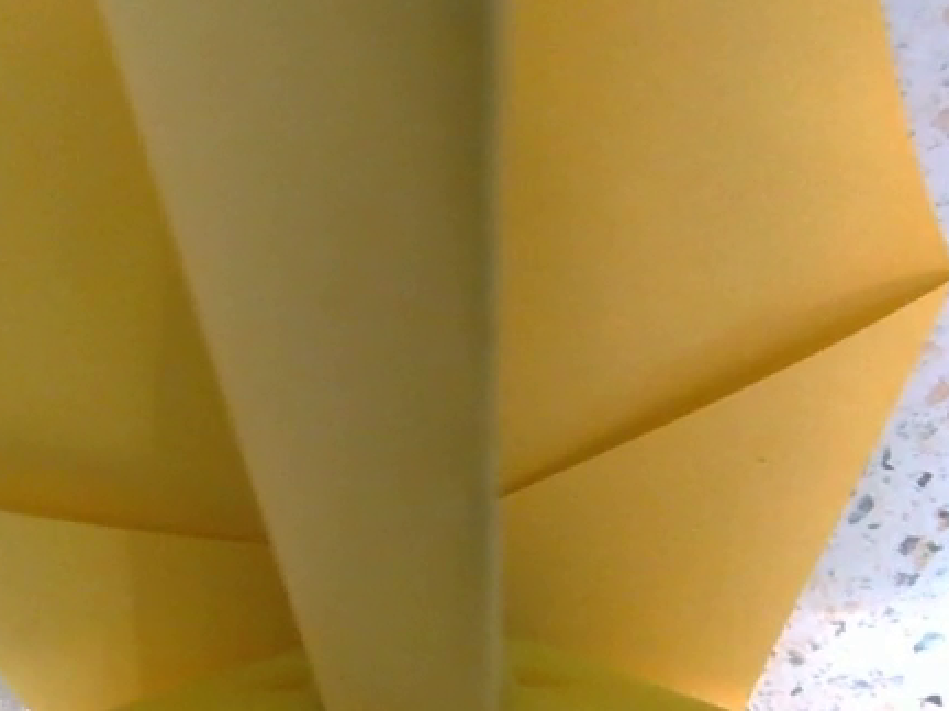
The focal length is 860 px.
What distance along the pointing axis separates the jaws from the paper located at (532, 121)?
0.8 cm

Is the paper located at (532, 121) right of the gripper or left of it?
right

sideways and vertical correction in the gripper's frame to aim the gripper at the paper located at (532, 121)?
right: 1.0 cm, up: 5.7 cm

